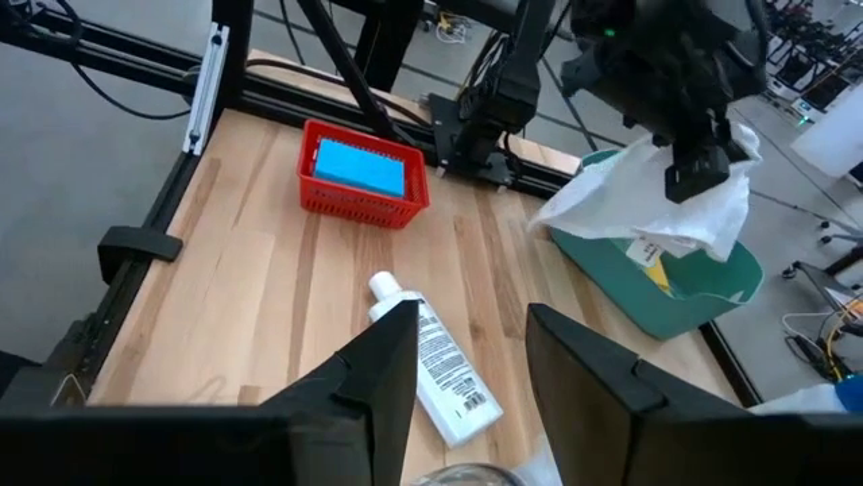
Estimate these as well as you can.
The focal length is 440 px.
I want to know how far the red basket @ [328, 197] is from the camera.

Around 49.5 centimetres.

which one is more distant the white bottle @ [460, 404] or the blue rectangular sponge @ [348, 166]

The blue rectangular sponge is further away.

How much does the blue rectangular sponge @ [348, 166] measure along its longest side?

around 10.3 centimetres

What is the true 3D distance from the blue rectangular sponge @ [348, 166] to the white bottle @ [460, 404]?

Roughly 28.6 centimetres.

